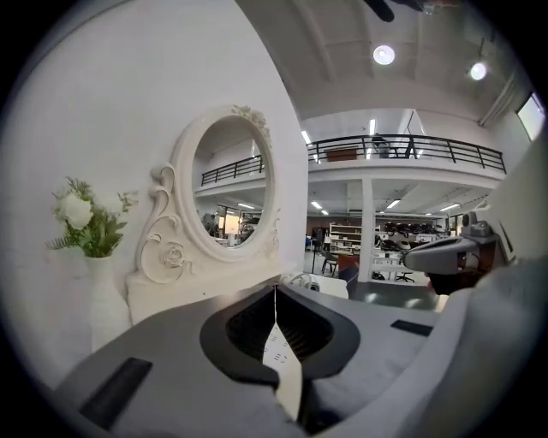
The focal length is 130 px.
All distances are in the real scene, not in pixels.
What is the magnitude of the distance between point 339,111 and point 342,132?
0.989 meters

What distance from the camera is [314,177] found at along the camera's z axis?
3.286 metres

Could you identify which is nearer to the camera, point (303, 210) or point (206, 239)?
point (206, 239)

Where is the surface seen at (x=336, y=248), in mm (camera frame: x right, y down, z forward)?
(2720, 1305, 5322)

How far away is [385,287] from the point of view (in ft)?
7.273

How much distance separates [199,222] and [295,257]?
948mm

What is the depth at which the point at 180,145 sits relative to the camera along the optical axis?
0.284 metres

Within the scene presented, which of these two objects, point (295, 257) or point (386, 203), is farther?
point (386, 203)

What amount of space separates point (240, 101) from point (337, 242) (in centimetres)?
592.7

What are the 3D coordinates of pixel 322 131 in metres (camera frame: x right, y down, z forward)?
(1.777, -3.345, 4.180)

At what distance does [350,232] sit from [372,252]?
9.540 feet

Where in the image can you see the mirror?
(229, 192)

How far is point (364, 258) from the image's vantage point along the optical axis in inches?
99.23

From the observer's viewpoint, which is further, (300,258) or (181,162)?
(300,258)

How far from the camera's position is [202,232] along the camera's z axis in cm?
35.7

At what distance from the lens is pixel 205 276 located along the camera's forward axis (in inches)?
14.50

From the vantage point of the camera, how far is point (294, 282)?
55.7 cm

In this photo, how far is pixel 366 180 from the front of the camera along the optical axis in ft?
8.560
